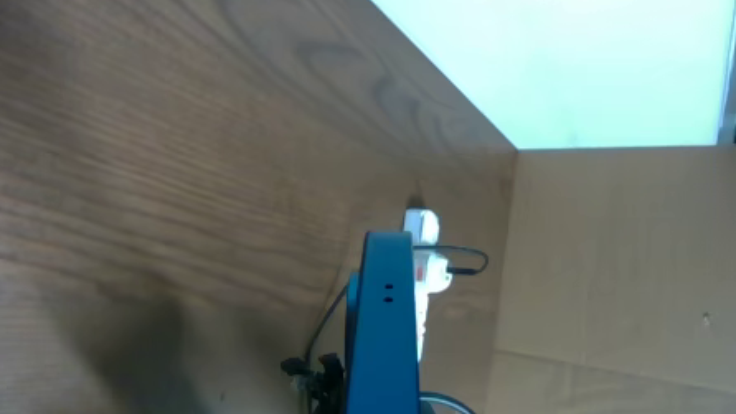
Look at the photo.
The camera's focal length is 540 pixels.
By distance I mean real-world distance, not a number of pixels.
[INFO] Euclidean distance the point at (604, 203) to the point at (390, 334): 996 mm
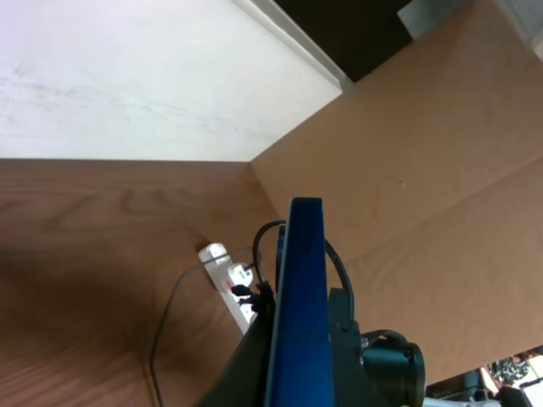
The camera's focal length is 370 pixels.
[INFO] Euclidean distance the point at (172, 341) to the point at (234, 379): 557 mm
